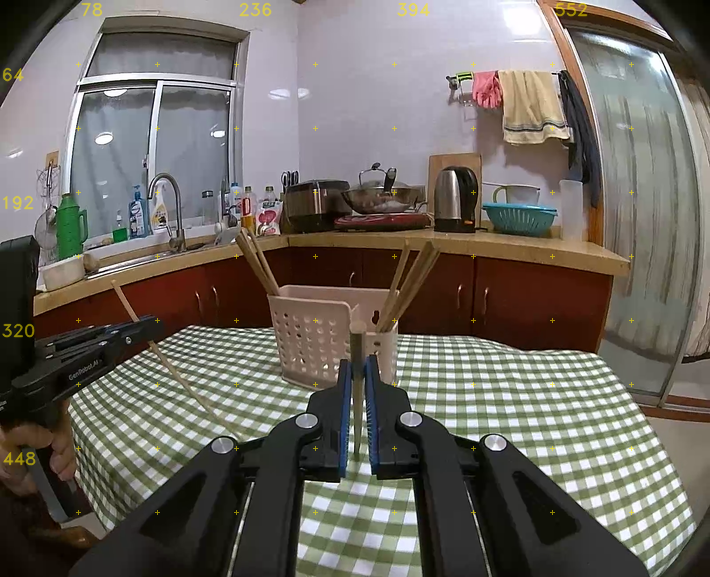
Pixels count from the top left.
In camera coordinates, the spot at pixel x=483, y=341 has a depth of 21.2 in.
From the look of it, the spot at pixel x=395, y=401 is 3.5 in from the camera.
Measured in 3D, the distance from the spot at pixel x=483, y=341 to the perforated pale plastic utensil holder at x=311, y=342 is 14.7 in.
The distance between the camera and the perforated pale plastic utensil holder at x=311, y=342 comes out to 14.7 in.
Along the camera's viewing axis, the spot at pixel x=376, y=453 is 2.6 in out.
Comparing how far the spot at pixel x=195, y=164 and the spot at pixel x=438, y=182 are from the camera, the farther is the spot at pixel x=195, y=164.
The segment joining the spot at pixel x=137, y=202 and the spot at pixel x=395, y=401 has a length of 57.1 in.
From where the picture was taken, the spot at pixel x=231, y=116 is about 52.0 in away.
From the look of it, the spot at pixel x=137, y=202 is 36.6 in from the camera.
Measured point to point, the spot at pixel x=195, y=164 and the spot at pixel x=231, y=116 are 15.7 in apart.
